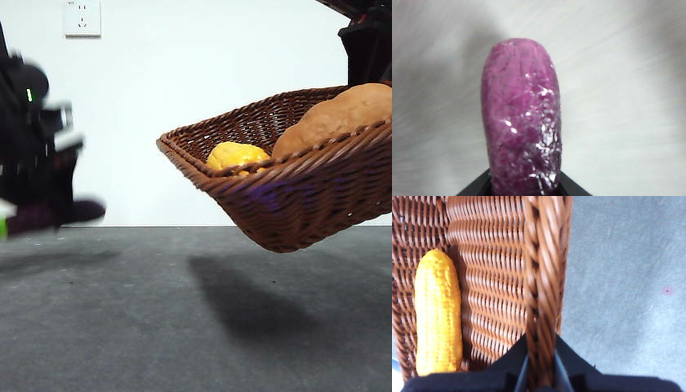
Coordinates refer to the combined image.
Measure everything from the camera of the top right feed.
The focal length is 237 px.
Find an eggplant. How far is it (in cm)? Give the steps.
Location: (522, 141)
Endpoints: (487, 146), (561, 143)
Apparent size = √((561 - 487)² + (146 - 143)²) = 74 px
Physical size ≈ 3.0 cm
Distance = focal length · physical size / apparent size = 237 · 3.0 / 74 = 9.6 cm
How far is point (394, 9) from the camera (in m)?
0.166
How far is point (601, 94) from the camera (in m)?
0.199
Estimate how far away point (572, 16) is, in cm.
19.3
